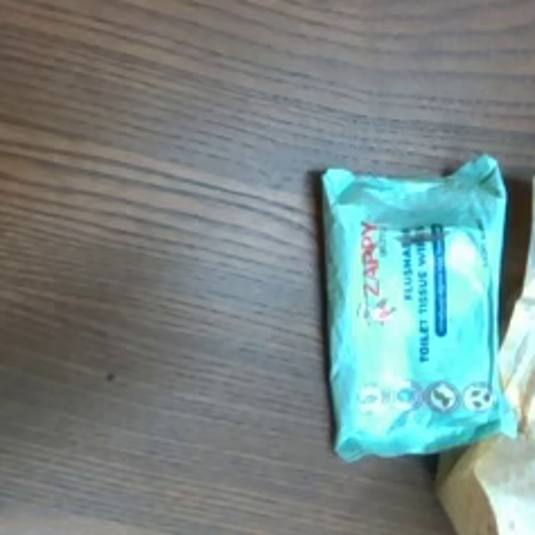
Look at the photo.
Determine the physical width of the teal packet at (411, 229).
Approx. 2.8in
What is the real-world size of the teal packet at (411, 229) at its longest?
Approx. 4.7in
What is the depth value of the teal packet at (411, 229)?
Approx. 12.1in
